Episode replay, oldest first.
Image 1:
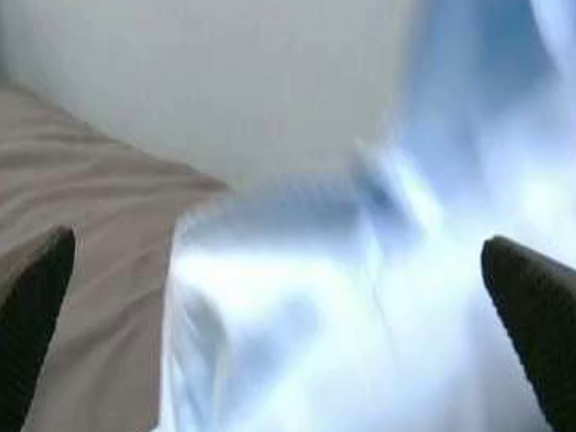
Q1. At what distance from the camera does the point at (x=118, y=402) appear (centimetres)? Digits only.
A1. 39.8

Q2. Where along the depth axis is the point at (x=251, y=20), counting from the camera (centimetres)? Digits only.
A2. 83.2

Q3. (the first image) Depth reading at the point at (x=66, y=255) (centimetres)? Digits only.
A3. 11.8

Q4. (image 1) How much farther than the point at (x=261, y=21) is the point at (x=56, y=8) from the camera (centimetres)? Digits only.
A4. 15.3

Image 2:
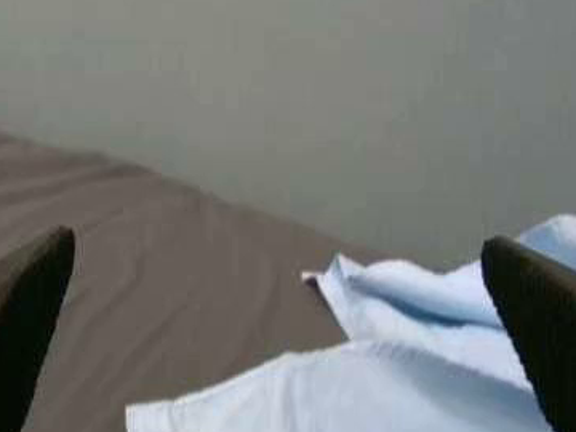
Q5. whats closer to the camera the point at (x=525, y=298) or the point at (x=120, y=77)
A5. point at (x=525, y=298)

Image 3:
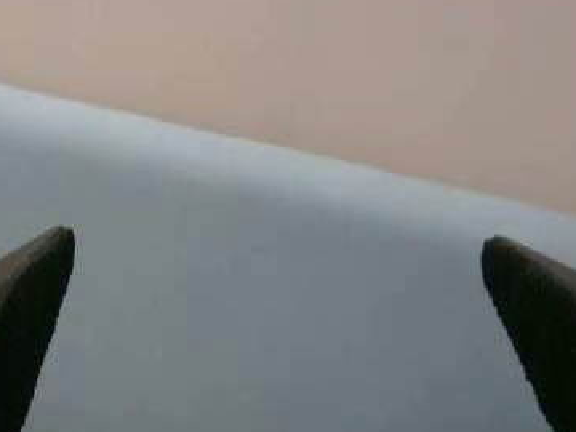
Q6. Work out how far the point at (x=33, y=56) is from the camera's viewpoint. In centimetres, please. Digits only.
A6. 60.7

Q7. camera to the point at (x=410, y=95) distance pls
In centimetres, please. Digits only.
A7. 66.3

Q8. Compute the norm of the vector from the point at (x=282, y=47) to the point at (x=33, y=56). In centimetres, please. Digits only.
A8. 30.2

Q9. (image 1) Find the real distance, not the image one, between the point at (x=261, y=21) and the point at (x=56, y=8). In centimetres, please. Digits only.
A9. 44.0

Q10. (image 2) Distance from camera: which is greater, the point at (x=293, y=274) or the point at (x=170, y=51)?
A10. point at (x=170, y=51)

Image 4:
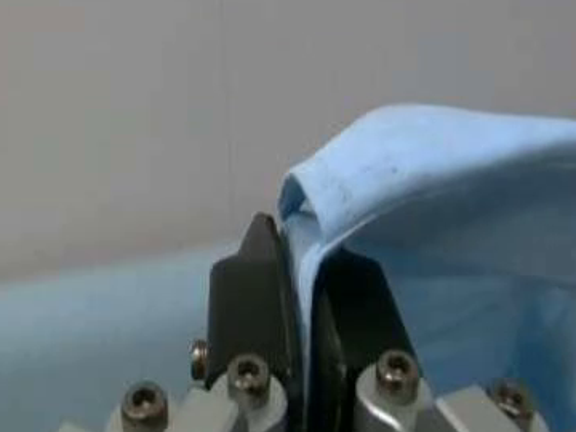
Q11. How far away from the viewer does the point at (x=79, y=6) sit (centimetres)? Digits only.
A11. 53.0

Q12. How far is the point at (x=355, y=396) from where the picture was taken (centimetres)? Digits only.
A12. 9.3

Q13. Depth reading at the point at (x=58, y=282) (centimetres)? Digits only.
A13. 59.4

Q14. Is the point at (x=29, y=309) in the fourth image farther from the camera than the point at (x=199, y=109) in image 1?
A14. nope

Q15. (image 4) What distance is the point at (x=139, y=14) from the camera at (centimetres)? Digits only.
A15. 54.5

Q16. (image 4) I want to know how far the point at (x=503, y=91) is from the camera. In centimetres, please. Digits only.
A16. 71.4

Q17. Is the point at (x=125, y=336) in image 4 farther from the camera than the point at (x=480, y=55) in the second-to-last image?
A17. nope

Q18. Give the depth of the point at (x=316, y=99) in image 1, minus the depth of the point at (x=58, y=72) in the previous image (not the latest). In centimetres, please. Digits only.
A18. 20.2

